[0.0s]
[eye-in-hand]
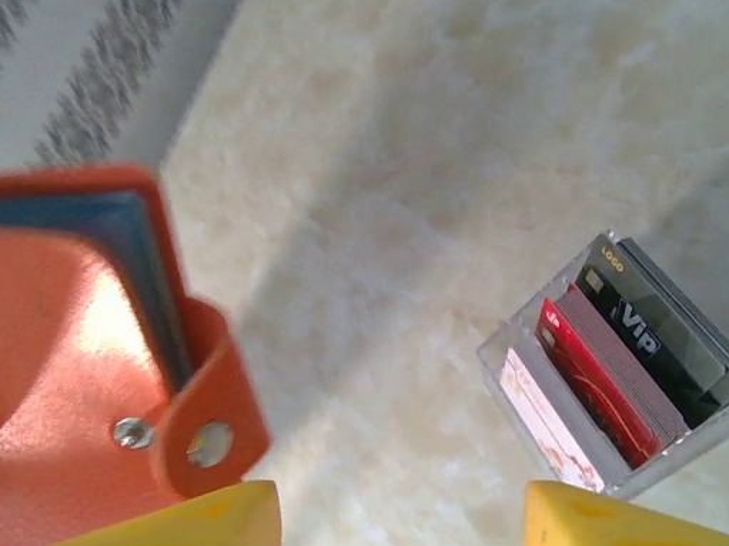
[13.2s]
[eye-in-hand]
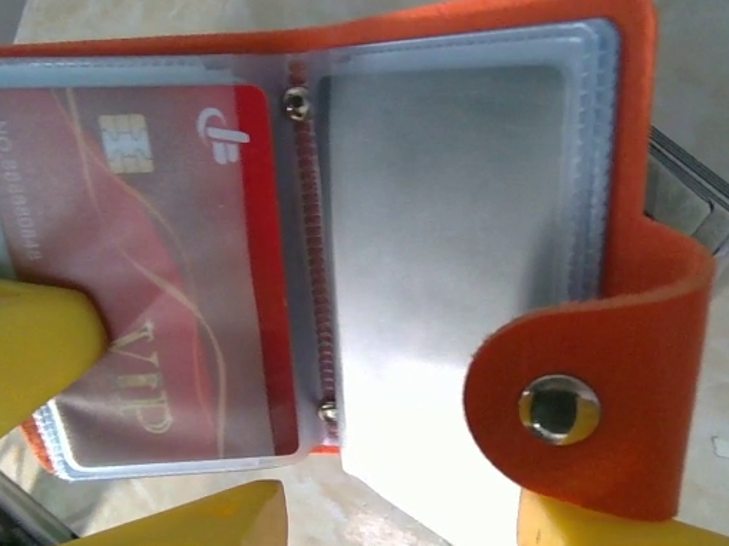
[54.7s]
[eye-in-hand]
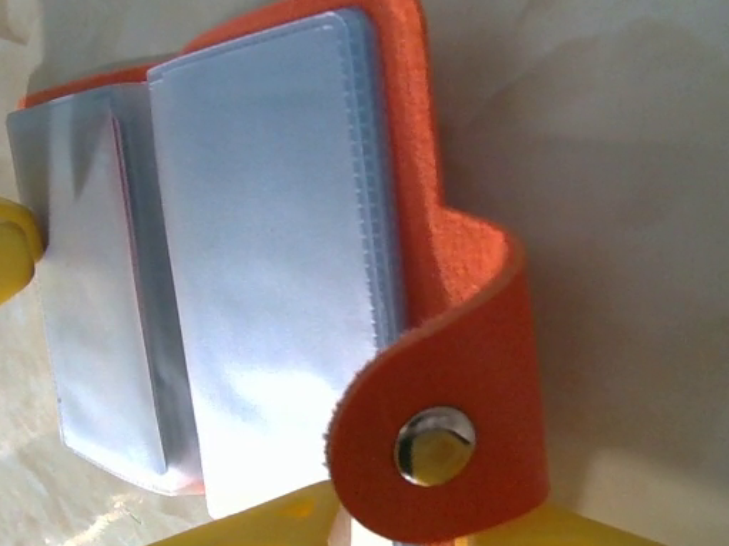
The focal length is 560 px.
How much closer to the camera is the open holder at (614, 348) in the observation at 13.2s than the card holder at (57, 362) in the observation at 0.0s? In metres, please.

0.048 m

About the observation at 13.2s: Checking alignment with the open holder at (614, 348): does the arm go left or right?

Right

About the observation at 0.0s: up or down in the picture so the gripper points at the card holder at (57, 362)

Up

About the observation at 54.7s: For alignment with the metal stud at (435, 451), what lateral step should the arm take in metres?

Right: 0.003 m

